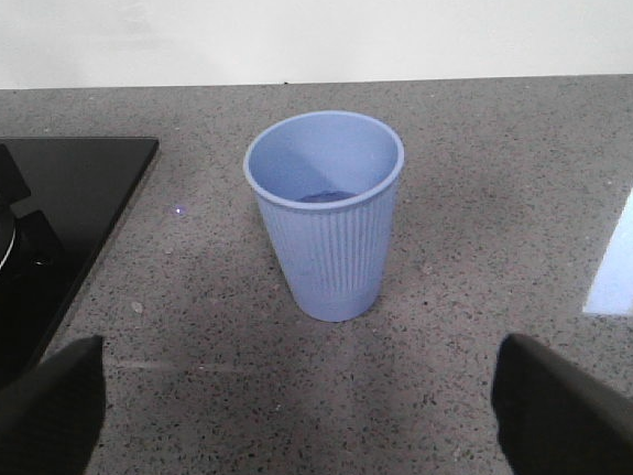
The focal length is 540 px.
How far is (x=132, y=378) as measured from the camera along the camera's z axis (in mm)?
317

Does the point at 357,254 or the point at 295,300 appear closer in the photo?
the point at 357,254

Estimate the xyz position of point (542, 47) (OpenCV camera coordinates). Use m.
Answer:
(0.209, -0.176, 0.505)

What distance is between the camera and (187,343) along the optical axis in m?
0.331

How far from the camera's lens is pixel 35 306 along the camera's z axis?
0.352 m

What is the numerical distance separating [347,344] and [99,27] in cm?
41.2

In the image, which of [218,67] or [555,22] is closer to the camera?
[555,22]

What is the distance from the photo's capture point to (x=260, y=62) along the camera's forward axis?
1.774 feet

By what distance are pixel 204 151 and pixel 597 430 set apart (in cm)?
43.1

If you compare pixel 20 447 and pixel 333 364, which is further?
pixel 333 364

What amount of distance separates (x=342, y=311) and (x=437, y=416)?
7.7 centimetres

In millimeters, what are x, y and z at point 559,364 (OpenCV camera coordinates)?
(44, 23, 100)

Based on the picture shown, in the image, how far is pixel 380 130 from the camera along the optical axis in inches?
11.52

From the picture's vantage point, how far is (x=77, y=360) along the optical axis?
4.00 inches

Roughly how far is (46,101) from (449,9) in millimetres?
414

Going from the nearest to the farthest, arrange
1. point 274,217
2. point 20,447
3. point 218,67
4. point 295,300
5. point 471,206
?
point 20,447
point 274,217
point 295,300
point 471,206
point 218,67

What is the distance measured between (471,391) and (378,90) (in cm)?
31.8

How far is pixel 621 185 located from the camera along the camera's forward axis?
397mm

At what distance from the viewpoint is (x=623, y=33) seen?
48.9 cm

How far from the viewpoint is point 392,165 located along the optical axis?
0.296m

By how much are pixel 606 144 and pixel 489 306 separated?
0.196m

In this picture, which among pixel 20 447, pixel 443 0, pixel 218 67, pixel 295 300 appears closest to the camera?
pixel 20 447

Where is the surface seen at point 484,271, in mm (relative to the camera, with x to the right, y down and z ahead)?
(108, 22, 351)
